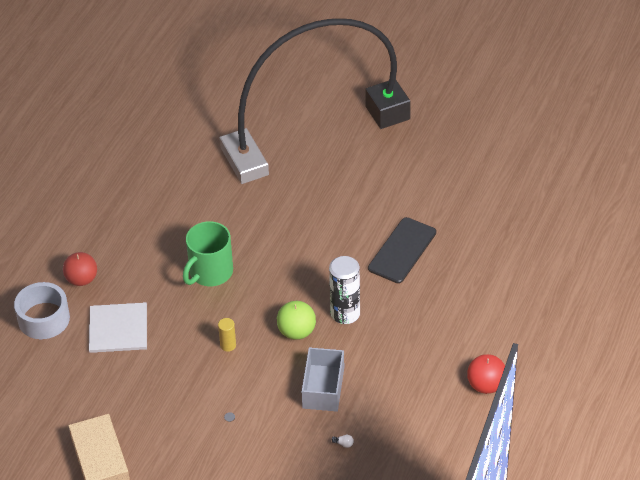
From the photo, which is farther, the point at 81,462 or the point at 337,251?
the point at 337,251

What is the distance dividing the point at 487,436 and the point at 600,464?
0.58 metres

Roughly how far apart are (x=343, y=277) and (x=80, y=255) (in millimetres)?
501

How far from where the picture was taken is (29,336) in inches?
137.69

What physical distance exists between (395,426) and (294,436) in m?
0.17

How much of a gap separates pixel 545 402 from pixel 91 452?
2.573 feet

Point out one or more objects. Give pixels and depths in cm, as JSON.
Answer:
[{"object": "can", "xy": [344, 289], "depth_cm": 342.2}]

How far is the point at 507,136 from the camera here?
3799mm

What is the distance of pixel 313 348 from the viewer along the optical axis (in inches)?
133.98

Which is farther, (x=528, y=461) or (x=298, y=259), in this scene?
(x=298, y=259)

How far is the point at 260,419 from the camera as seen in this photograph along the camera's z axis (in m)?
3.37

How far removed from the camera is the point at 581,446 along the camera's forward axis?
331.2 centimetres

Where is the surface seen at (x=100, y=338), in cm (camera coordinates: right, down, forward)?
(-39.2, 17.6, 348.3)

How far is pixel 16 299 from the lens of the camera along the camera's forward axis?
3495mm

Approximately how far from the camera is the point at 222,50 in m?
3.98

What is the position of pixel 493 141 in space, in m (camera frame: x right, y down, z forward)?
(0.337, -0.192, 3.791)

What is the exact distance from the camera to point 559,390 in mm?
3391
